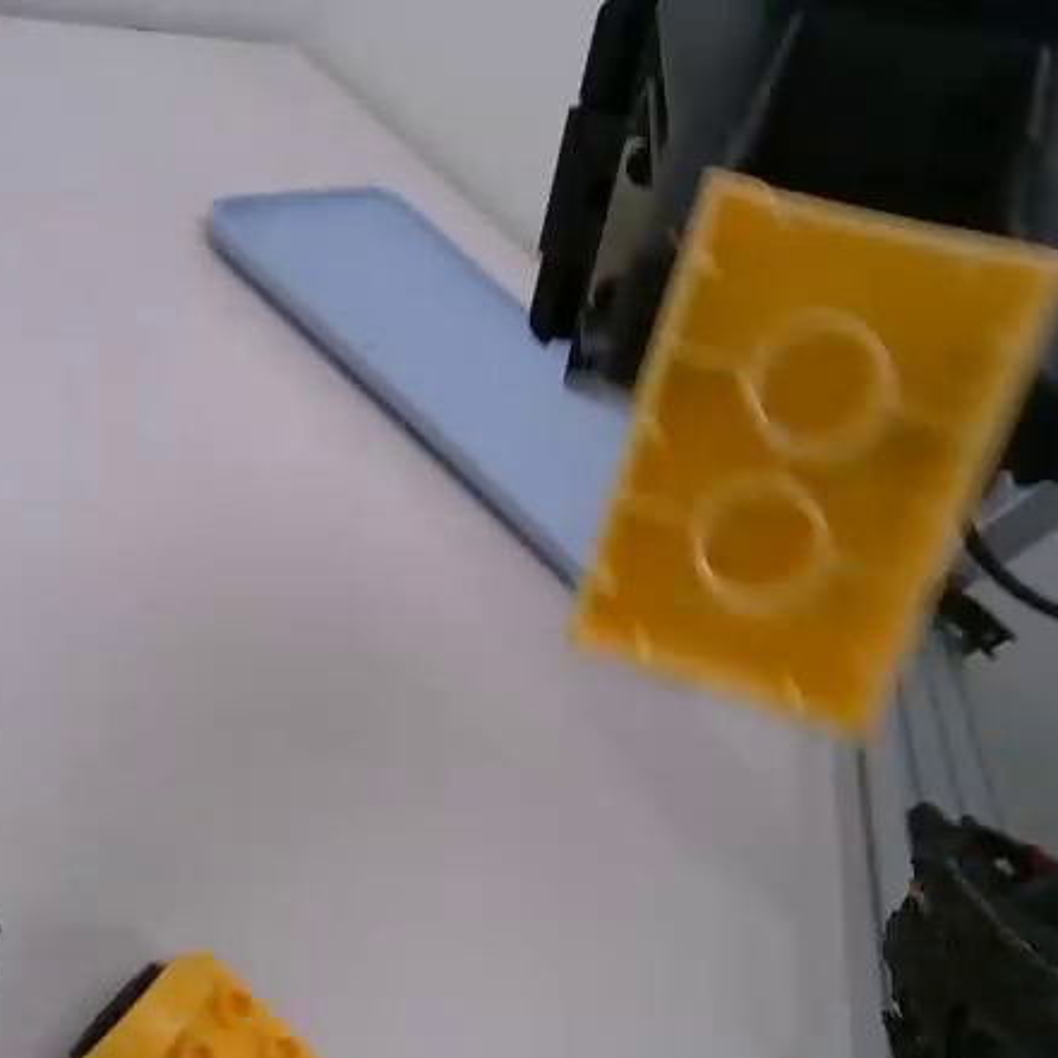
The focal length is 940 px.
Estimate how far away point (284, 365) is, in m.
0.48
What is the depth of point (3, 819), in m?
0.24
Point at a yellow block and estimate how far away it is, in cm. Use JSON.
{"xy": [845, 353], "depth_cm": 8.6}
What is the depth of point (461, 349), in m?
0.61
